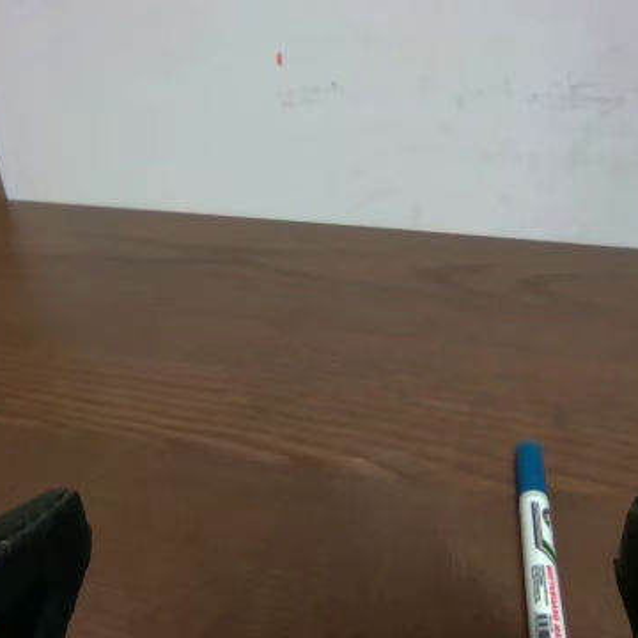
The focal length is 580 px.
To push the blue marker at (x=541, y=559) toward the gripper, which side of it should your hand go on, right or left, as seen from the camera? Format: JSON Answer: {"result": "right"}
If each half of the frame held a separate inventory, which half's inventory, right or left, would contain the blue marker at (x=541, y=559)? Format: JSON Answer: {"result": "right"}
